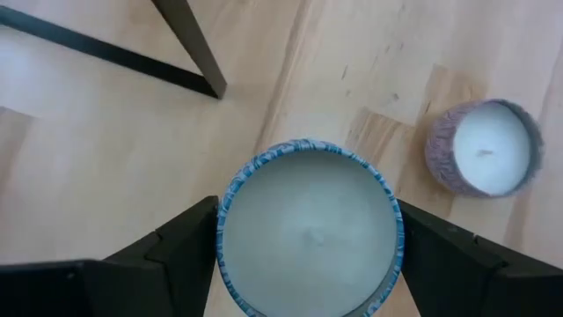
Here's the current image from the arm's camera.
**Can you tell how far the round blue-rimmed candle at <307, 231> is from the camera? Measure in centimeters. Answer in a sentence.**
The range from the camera to the round blue-rimmed candle at <307, 231> is 8.4 cm.

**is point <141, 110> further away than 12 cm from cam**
yes

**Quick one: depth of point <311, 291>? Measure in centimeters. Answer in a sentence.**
The range from the camera to point <311, 291> is 8.5 cm.

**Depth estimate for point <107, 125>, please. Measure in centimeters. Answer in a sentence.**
The scene depth at point <107, 125> is 17.8 cm.

